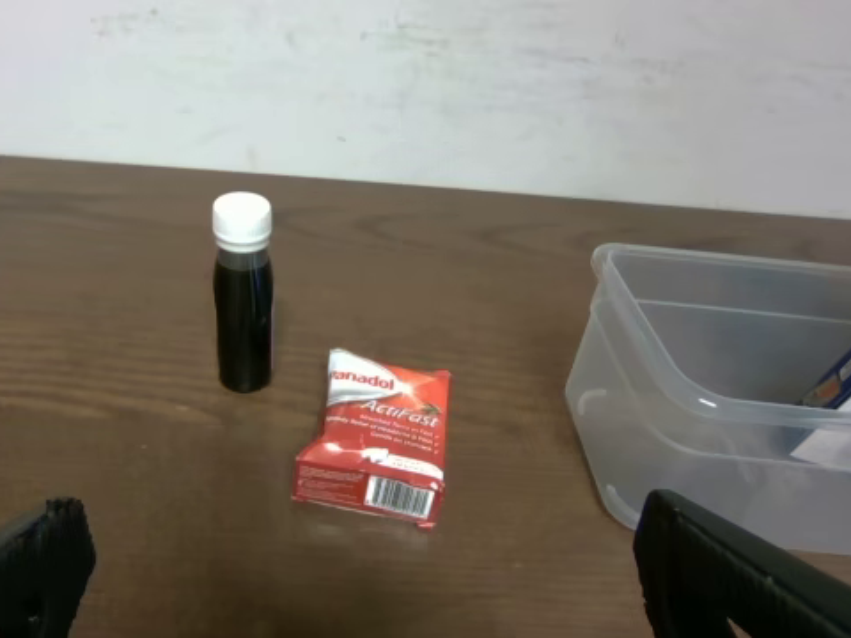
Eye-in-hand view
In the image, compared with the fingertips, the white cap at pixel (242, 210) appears higher.
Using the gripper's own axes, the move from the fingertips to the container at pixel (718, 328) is 22.4 cm right, 8.5 cm down and 23.8 cm forward.
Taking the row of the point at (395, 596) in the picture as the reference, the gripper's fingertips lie above it.
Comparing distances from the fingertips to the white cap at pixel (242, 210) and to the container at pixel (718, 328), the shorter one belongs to the white cap.
